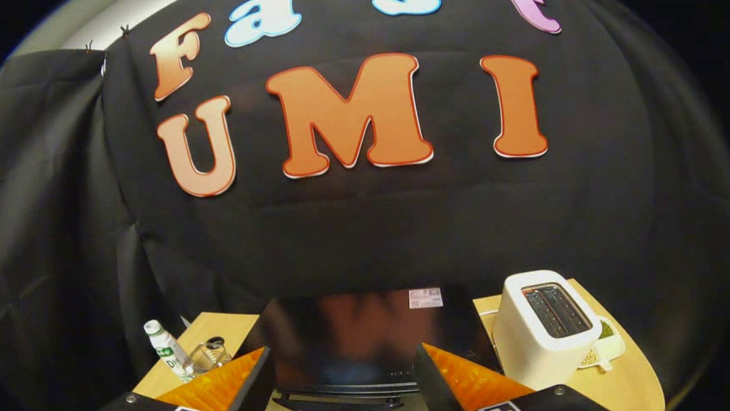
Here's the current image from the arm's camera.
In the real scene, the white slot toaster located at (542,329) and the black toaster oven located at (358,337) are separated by 0.248 meters, point to point.
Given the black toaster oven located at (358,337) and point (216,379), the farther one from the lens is the black toaster oven located at (358,337).
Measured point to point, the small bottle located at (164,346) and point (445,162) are 0.703 meters apart.
